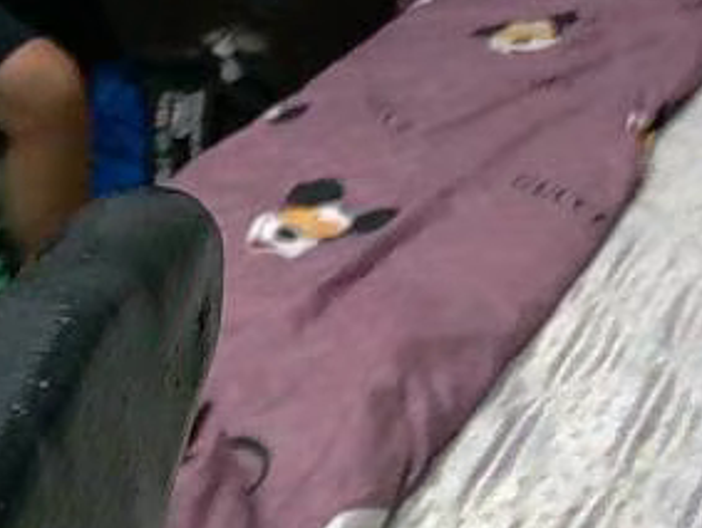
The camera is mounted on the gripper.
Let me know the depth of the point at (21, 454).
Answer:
Somewhere near 64 mm.
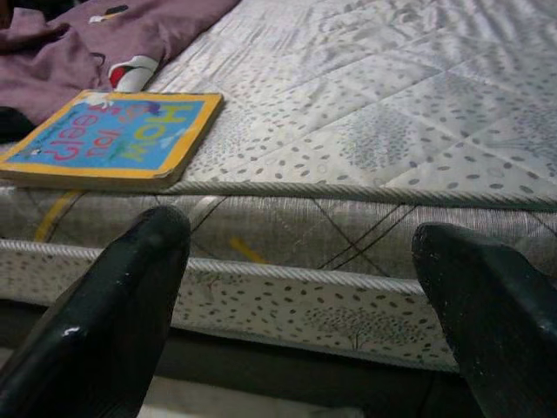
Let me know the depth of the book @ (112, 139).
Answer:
Somewhere near 348 mm.
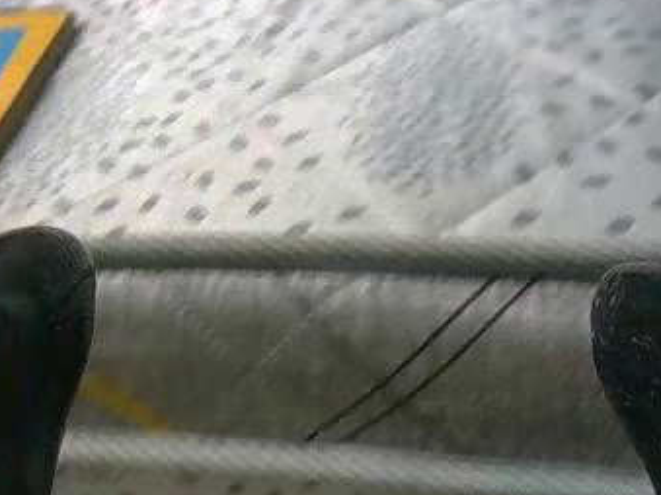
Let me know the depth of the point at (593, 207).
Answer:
Somewhere near 235 mm.
